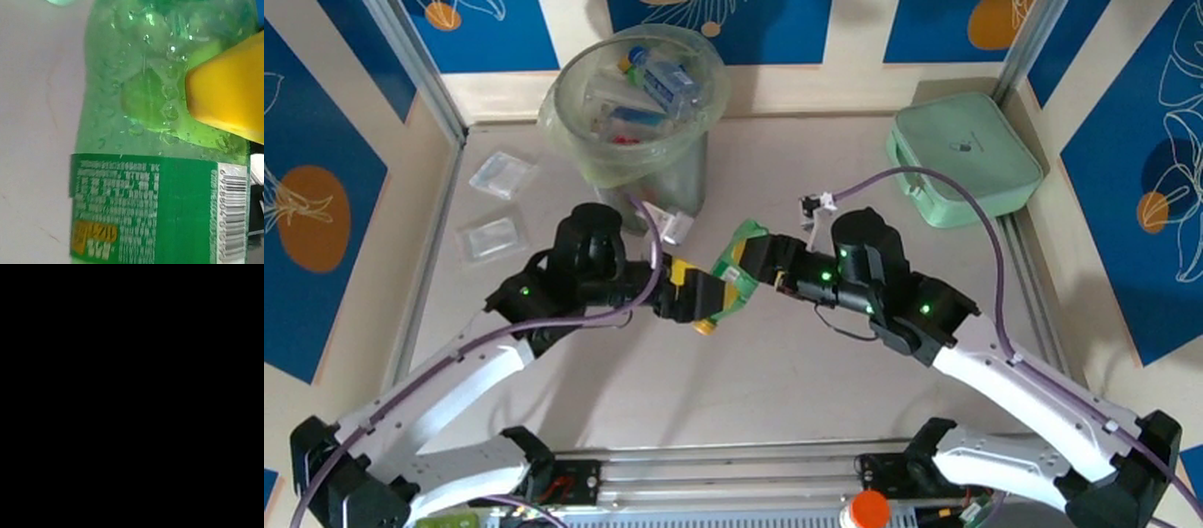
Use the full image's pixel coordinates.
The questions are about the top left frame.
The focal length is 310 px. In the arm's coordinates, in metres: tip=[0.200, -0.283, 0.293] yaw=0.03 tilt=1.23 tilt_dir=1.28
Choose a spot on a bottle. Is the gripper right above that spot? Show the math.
Bottle: pixel (158, 209)
Spot straight below the gripper: (147, 252)
Offset right in the image ≈ -0.008 m, ignoring height (the point only appears right of the landing spot because of the viewpoint)
Offset up in the image ≈ 0.007 m
Image right, in the arm's axes = (cos(yaw), sin(yaw)) = (cos(0.03), sin(0.03)) = (1.000, 0.030)
Image up, in the arm's axes = (-sin(yaw), cos(yaw)) = (-0.030, 1.000)
Move = offset right × image right + offset up × image up = -0.008 × (1.000, 0.030) + 0.007 × (-0.030, 1.000) = (-0.008, 0.007) m
Target = tip + move = (0.200, -0.283) + (-0.008, 0.007) = (0.192, -0.276) m
Distance to move = √((-0.008)² + 0.007²) = 0.011 m
Lined up (within 0.02 m)? 0.011 < 0.02, so yes
